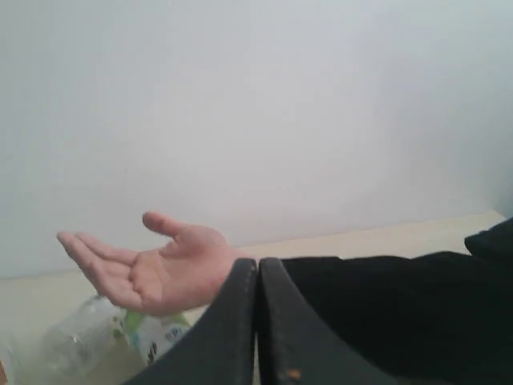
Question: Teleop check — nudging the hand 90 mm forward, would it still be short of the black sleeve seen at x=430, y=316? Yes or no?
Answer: yes

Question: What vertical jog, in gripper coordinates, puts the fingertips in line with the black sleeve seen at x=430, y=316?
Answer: down 106 mm

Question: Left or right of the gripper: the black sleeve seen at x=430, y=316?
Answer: right

